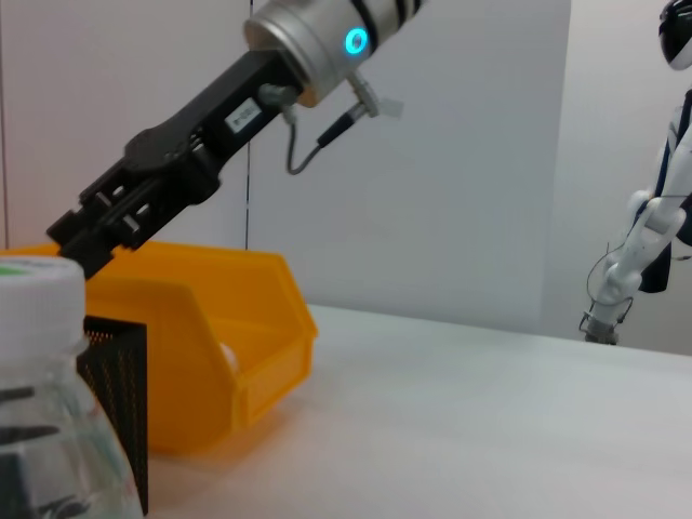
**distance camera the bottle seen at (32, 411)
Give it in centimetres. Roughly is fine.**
Approx. 14 centimetres.

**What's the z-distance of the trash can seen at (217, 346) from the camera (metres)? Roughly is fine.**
Approx. 0.41 metres.

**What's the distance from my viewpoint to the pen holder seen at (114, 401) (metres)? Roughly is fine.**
Approx. 0.33 metres.

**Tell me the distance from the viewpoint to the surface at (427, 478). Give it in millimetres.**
Approx. 430 millimetres.

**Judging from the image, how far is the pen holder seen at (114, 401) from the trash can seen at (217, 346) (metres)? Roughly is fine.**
Approx. 0.09 metres.

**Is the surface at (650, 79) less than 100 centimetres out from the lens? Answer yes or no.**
No.

